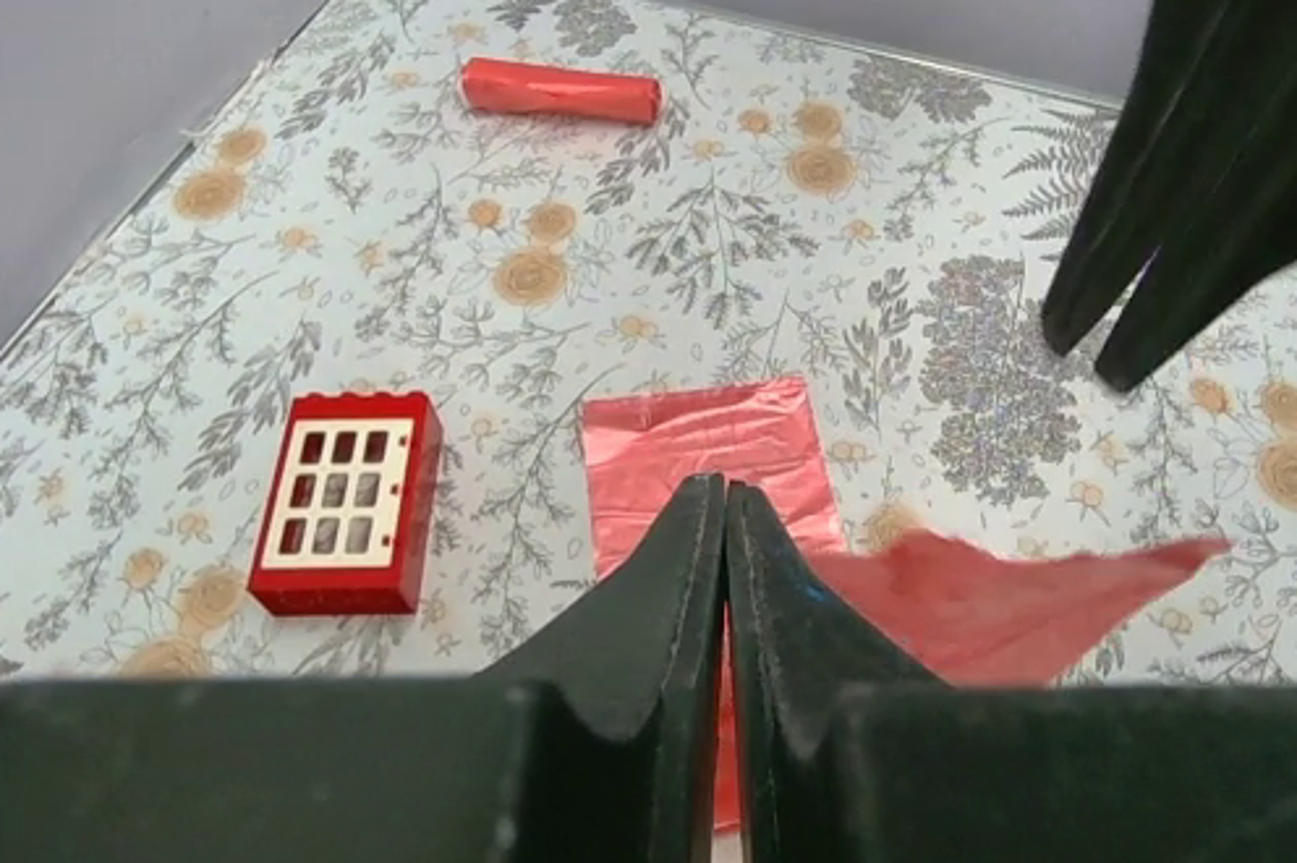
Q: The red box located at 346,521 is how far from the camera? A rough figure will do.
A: 441 millimetres or so.
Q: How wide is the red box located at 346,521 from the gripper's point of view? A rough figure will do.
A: I'd say 69 millimetres.
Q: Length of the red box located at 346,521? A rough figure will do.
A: 100 millimetres, roughly.
